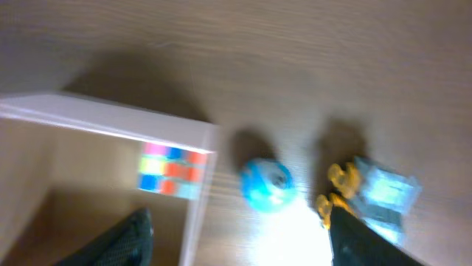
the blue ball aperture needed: 55 mm
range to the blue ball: 245 mm
